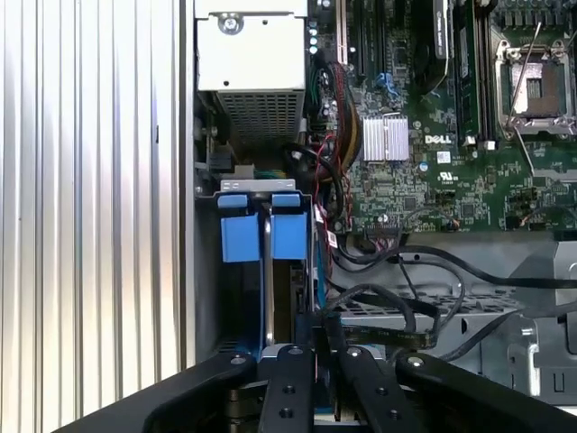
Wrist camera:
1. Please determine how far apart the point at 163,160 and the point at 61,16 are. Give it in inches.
Approximately 7.4 in.
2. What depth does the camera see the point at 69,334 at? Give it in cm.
Approximately 35.1 cm.
